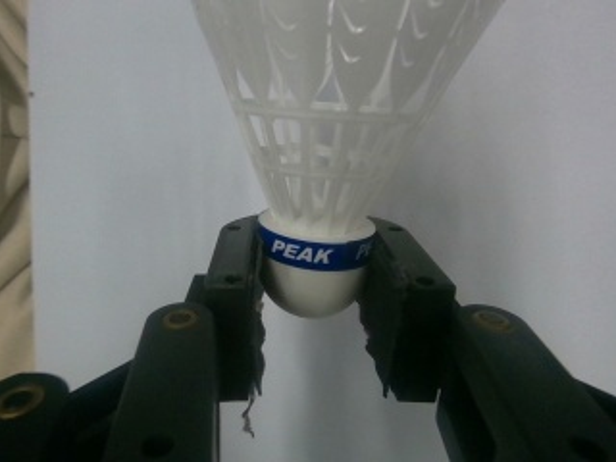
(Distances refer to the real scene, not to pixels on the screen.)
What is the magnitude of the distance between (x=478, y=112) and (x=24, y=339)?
0.249m

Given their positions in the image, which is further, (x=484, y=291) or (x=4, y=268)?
(x=4, y=268)

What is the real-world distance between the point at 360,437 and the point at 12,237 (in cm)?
20.5

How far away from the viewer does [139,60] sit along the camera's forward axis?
0.174 meters

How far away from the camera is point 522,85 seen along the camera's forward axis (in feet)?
0.630

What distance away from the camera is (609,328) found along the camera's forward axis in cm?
19.0

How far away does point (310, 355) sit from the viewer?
0.176 m

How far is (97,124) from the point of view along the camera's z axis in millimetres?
171

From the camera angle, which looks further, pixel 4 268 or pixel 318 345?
pixel 4 268

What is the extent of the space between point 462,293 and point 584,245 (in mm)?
57

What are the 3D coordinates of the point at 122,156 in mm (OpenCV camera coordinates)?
(-79, -32, 172)

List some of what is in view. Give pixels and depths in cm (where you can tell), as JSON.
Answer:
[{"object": "pale table", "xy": [557, 193], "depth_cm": 19.1}, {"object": "shuttlecock", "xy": [324, 145]}]

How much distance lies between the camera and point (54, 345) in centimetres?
16.4

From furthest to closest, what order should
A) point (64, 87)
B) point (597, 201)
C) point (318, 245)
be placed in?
point (597, 201) → point (64, 87) → point (318, 245)

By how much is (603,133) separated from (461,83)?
66 mm

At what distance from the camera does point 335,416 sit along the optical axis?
0.577ft

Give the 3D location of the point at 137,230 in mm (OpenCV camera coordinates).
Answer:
(-72, 0, 171)

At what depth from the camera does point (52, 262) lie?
16.6cm
